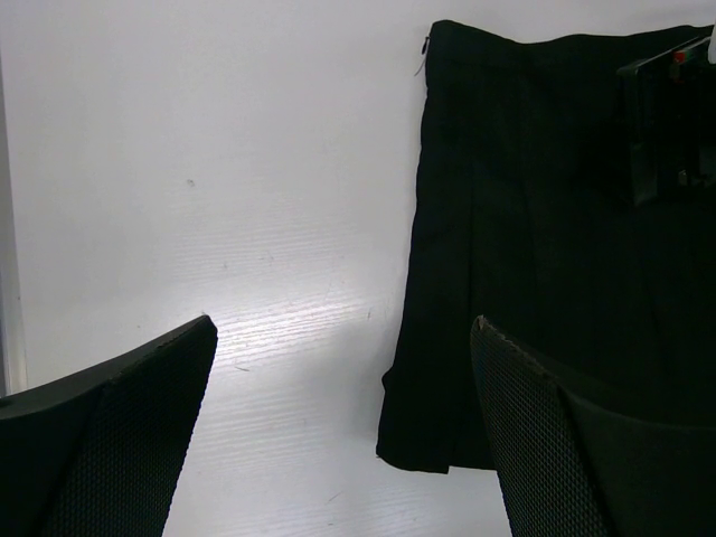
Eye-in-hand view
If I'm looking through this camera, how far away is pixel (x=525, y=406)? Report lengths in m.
around 0.097 metres
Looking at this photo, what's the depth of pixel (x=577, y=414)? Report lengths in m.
around 0.074 metres
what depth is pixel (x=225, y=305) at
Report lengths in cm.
around 37.4 centimetres
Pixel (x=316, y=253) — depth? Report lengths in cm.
around 38.4 centimetres
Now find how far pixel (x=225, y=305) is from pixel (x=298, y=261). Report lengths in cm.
around 7.3 centimetres
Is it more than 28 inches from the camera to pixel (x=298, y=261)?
no
